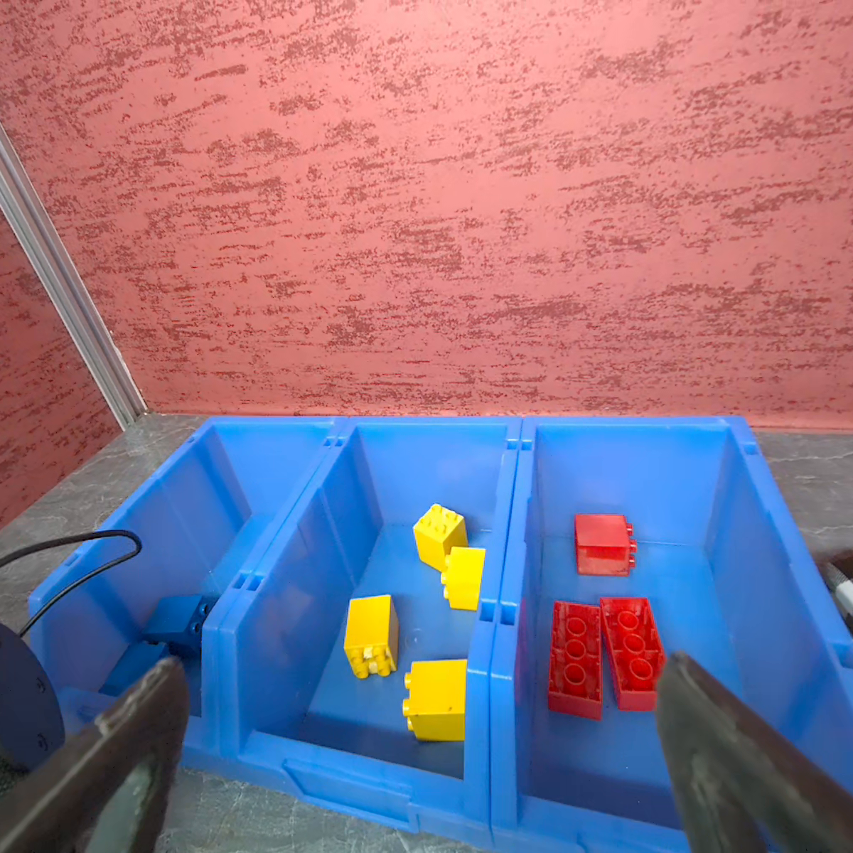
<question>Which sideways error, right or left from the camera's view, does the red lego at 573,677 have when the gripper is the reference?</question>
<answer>right</answer>
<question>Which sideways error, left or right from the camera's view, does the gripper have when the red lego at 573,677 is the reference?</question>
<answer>left</answer>
